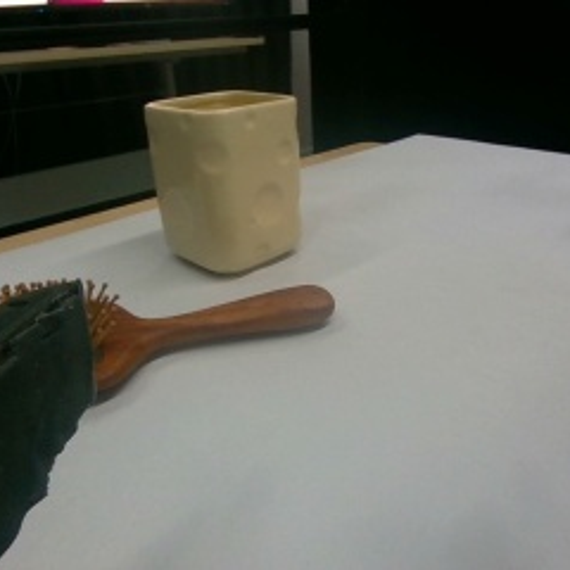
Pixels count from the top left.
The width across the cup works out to 0.100 m.
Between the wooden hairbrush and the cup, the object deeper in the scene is the cup.
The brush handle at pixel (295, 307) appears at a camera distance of 0.283 m.
